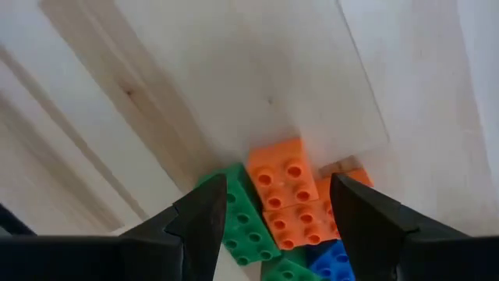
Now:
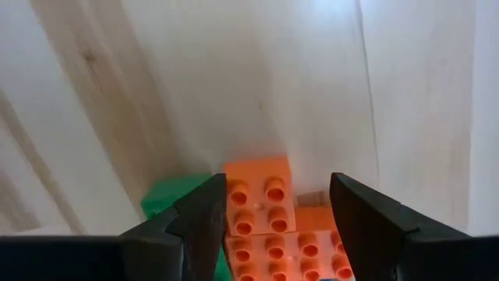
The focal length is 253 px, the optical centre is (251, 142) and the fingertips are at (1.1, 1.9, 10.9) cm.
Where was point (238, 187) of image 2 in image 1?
[262, 171]
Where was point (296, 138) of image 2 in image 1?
[306, 121]
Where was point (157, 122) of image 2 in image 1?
[190, 128]
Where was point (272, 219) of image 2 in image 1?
[296, 192]
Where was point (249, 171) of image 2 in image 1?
[268, 157]
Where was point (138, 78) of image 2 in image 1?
[167, 98]
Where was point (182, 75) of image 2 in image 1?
[200, 88]
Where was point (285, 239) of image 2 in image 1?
[312, 206]
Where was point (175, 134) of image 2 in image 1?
[206, 136]
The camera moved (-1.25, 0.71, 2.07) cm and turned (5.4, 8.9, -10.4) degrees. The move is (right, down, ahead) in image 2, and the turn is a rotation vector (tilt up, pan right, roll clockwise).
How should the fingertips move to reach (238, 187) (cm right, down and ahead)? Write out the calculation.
Match in image 1: (262, 171)
Lens distortion: small
With the camera's turn undone = (262, 171) rotated by (-5.4, -8.9, 10.4) degrees = (215, 194)
Shift in x = 215 - 238 = -23 px
Pixels from centre = 215 - 251 = -36 px
Depth = (focal length * move right - pixels from centre * move ahead) / shift = (253 * (-1.25) - (-36) * 2.07) / (-23) = (-316.25 - (-74.52)) / (-23) = -241.73 / (-23) = 10.5 cm
Right of the camera = (x - centre x) * depth / focal length = (238 - 251) * 10.5 / 253 = -0.5 cm
Down from the camera = (y - centre y) * depth / focal length = (187 - 142) * 10.5 / 253 = 1.9 cm
Offset = (right, down, depth) - fingertips = (-0.5, 1.9, 10.5) - (1.1, 1.9, 10.9) = (-1.6, 0.0, -0.4) cm
Is that point where the fingertips would close? yes
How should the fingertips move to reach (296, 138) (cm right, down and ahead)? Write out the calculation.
Match in image 1: (306, 121)
Lens distortion: small
With the camera's turn undone = (306, 121) rotated by (-5.4, -8.9, 10.4) degrees = (267, 152)
Shift in x = 267 - 296 = -29 px
Pixels from centre = 267 - 251 = 16 px
Depth = (focal length * move right - pixels from centre * move ahead) / shift = (253 * (-1.25) - 16 * 2.07) / (-29) = (-316.25 - 33.12) / (-29) = -349.37 / (-29) = 12.0 cm
Right of the camera = (x - centre x) * depth / focal length = (296 - 251) * 12.0 / 253 = 2.1 cm
Down from the camera = (y - centre y) * depth / focal length = (138 - 142) * 12.0 / 253 = -0.2 cm
Offset = (right, down, depth) - fingertips = (2.1, -0.2, 12.0) - (1.1, 1.9, 10.9) = (1.0, -2.1, 1.1) cm
Is that point where the fingertips would close? no
